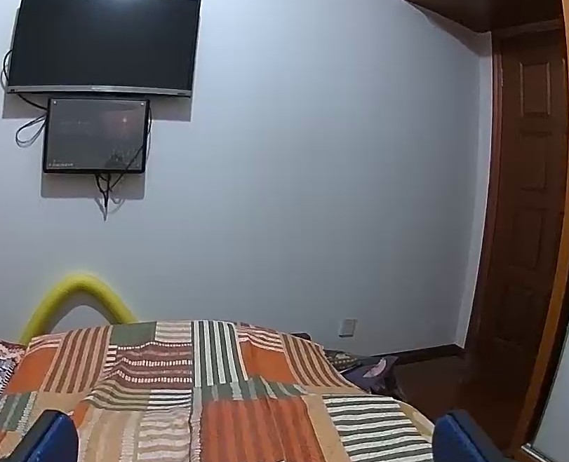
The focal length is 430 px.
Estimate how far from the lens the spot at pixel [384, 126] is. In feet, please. approx. 6.7 ft
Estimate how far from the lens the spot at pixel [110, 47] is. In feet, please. approx. 4.7 ft
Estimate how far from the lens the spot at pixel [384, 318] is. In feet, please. approx. 7.2 ft
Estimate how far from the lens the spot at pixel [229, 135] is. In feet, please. approx. 5.6 ft
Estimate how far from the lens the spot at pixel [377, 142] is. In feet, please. approx. 6.6 ft
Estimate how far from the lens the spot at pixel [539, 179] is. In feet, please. approx. 6.4 ft
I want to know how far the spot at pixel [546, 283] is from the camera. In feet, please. approx. 6.1 ft
